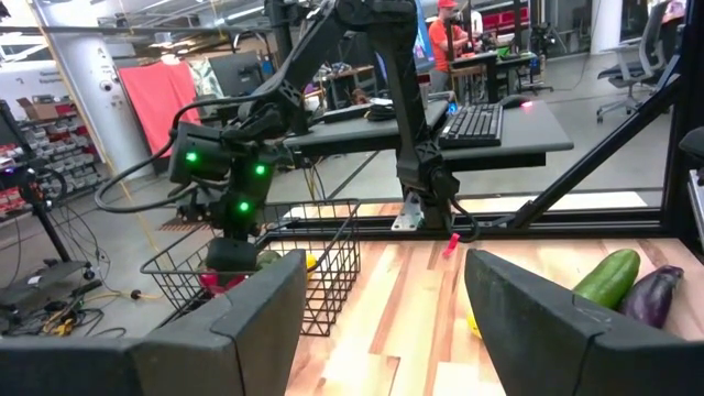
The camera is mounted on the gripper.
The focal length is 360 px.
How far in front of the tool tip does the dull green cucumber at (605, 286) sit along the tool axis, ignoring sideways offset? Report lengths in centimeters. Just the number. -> 26.0
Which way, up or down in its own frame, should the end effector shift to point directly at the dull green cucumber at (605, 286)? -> down
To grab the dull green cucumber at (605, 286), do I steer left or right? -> right
